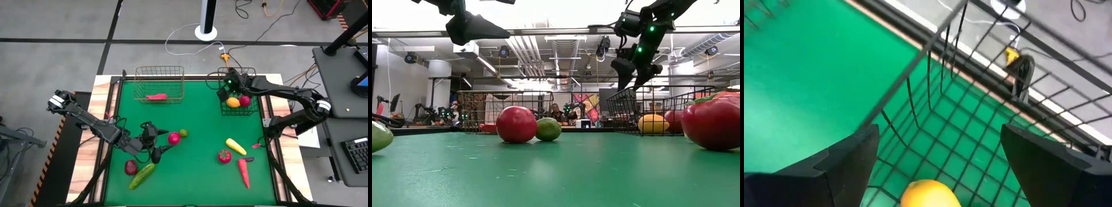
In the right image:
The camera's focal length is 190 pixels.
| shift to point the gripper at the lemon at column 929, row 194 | left 9 millimeters, down 97 millimeters |
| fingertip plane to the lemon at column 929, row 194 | 48 millimeters |
